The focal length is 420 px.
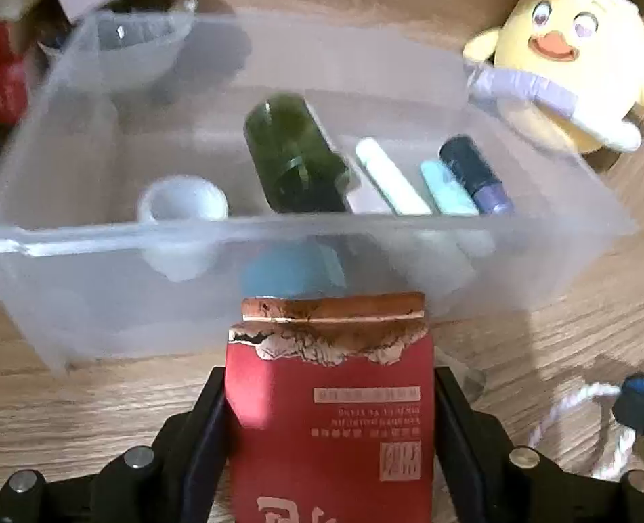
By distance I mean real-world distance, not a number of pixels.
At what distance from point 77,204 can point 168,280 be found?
0.076 metres

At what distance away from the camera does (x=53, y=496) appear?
0.065 m

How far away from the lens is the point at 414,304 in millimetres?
110

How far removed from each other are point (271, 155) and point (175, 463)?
14.0 cm

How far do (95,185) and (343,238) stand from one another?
0.462 feet

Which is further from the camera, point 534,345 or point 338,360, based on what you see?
point 534,345

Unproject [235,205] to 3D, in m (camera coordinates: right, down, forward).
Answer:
(-0.044, -0.029, 0.211)

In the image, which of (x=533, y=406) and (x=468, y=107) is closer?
(x=533, y=406)

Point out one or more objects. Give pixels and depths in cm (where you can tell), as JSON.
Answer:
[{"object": "yellow chick plush", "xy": [571, 59], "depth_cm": 27.3}, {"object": "red packet", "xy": [334, 485], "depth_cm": 9.5}, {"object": "white cup", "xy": [183, 204], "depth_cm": 17.1}, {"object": "green bottle", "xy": [296, 157], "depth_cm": 18.0}, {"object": "clear plastic bin", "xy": [266, 268]}]

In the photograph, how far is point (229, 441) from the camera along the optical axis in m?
0.101

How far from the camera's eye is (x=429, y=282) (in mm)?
154

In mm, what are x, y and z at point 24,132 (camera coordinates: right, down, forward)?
(-94, -41, 102)

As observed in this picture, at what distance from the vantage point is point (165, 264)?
104 mm

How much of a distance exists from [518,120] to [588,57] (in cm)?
13.1

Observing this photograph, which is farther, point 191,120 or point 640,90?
point 640,90

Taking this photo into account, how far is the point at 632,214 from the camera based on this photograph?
0.351m

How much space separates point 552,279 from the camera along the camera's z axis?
0.620 ft

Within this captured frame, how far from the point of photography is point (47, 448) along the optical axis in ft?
0.379
